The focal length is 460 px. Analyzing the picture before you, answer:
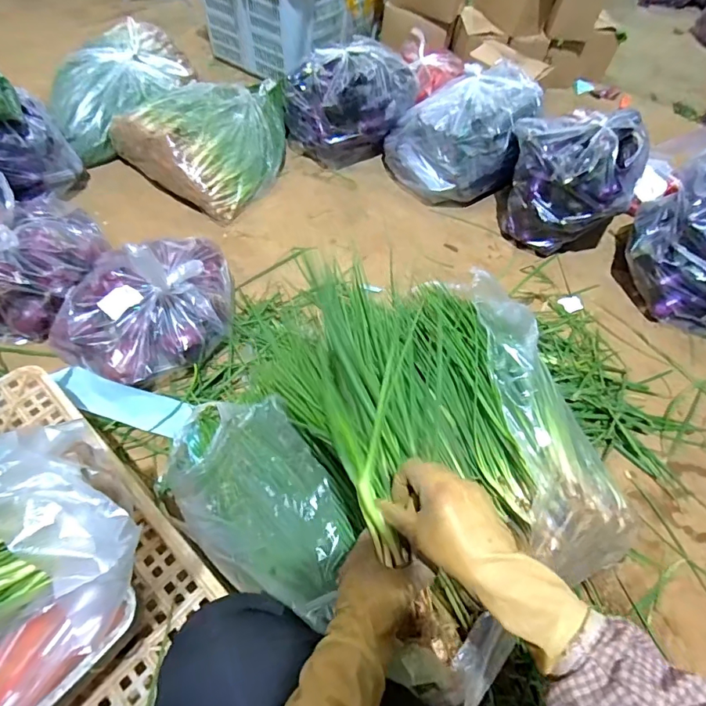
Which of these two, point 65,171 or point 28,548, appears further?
point 65,171

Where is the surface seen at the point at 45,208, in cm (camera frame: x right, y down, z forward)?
(-70.8, -33.3, 106.9)

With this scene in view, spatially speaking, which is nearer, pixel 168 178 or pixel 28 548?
pixel 28 548

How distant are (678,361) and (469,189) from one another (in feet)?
2.240

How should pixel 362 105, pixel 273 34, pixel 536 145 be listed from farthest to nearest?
pixel 273 34
pixel 362 105
pixel 536 145

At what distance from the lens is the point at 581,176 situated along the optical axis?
1.103m

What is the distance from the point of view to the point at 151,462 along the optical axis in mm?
856

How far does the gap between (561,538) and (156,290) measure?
0.815m

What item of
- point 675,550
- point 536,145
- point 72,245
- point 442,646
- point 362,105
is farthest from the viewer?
point 362,105

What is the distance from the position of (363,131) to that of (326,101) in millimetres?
135

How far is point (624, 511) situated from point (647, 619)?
0.261 meters

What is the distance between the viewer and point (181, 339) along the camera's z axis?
2.975 ft

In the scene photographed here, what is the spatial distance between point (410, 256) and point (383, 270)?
0.102 metres

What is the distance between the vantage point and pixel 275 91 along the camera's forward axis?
4.476 ft

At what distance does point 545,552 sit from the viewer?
56.9cm

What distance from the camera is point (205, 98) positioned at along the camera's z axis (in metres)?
1.227

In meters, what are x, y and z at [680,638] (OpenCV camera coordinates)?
(0.534, 0.465, 0.756)

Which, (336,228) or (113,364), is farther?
(336,228)

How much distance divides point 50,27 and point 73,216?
4.642ft

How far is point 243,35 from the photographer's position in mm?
1548

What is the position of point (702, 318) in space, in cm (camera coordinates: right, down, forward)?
(83.2, -8.3, 110.5)

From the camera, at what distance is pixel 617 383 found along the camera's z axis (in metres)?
1.022

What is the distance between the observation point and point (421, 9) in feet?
5.430
